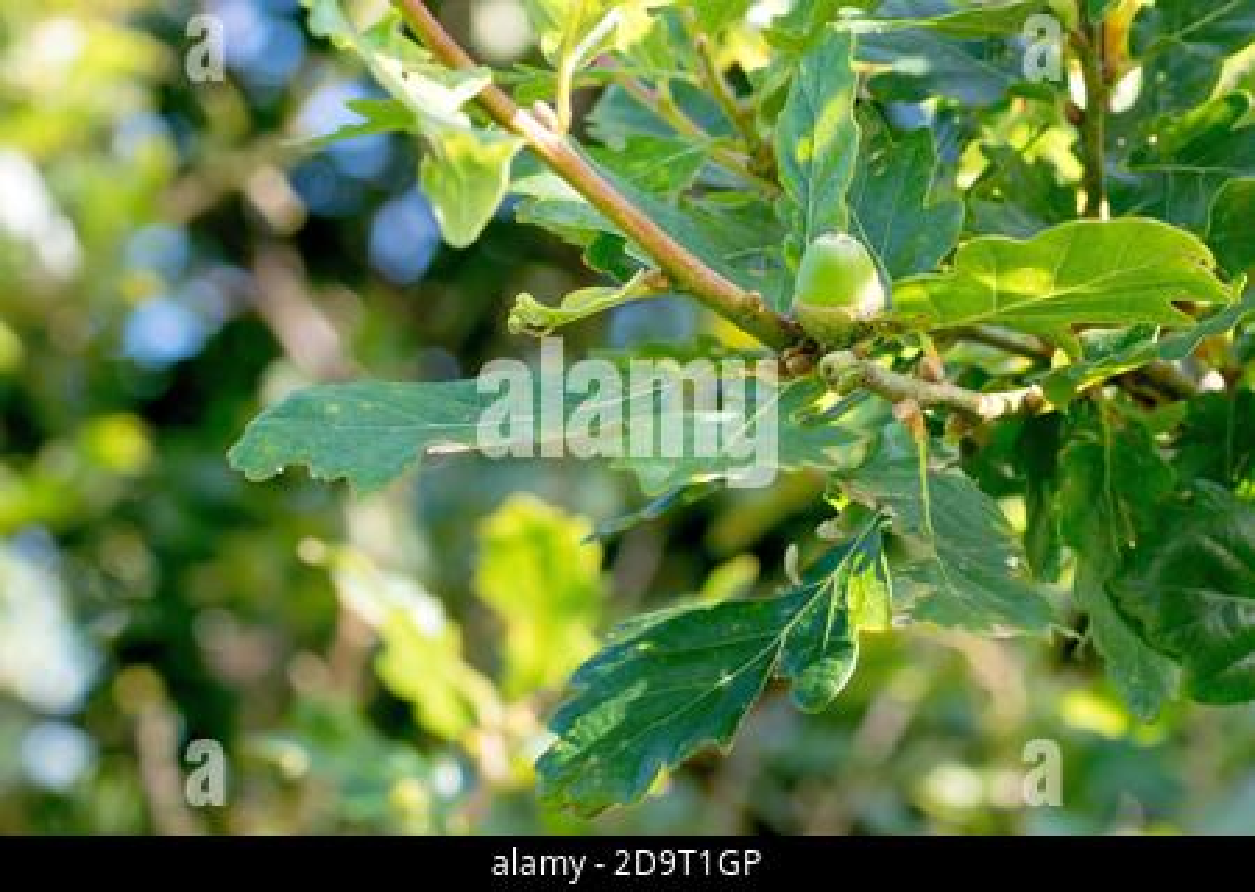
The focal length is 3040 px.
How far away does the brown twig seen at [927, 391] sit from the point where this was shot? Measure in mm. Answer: 502 millimeters.
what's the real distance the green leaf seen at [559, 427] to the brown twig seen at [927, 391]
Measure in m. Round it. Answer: 0.06 meters.
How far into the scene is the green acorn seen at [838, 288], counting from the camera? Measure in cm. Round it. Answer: 48 centimeters.
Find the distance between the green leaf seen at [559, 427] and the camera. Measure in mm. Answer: 489 millimeters.
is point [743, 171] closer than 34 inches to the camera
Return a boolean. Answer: True
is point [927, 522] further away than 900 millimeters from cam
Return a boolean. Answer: False
